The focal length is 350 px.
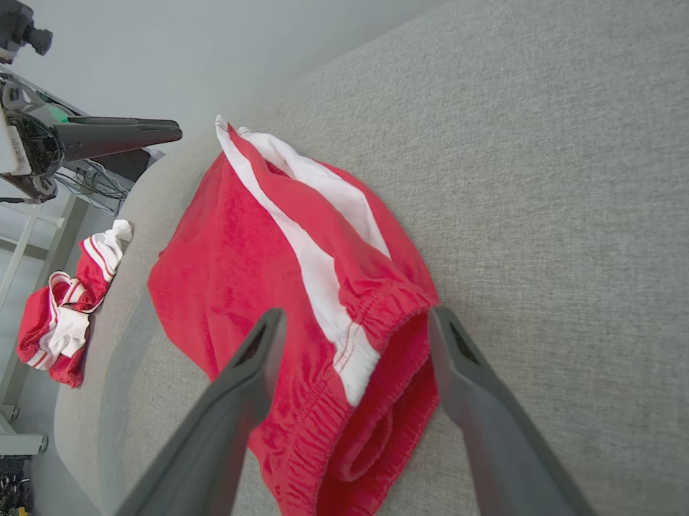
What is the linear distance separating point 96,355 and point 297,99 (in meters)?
0.373

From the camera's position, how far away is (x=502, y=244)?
0.521ft

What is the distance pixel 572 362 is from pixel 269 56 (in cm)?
68.9

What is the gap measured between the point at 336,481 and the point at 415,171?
0.528ft

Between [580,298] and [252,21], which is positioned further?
[252,21]

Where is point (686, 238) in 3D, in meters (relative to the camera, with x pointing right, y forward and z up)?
(0.121, 0.120, 0.007)

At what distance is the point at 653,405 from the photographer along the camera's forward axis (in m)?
0.110

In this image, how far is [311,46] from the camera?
0.607 meters

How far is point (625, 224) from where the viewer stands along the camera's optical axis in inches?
5.22

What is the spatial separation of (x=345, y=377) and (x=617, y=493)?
95mm

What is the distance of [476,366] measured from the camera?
8.3 cm

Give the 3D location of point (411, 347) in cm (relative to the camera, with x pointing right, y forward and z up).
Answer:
(2.6, 13.6, -3.4)

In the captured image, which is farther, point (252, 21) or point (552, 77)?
point (252, 21)

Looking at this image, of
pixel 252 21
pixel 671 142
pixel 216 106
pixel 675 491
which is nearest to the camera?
pixel 675 491

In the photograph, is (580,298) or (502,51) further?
(502,51)

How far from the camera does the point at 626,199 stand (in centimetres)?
13.5

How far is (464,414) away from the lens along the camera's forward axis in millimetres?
78

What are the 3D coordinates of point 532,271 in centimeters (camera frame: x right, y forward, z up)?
(7.9, 14.7, -0.6)

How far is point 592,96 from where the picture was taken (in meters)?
0.160

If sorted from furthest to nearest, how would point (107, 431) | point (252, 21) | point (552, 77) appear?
point (252, 21)
point (107, 431)
point (552, 77)

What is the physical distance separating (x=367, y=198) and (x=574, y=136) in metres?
0.103

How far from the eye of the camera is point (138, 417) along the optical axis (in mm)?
309

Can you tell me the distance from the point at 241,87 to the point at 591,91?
710mm
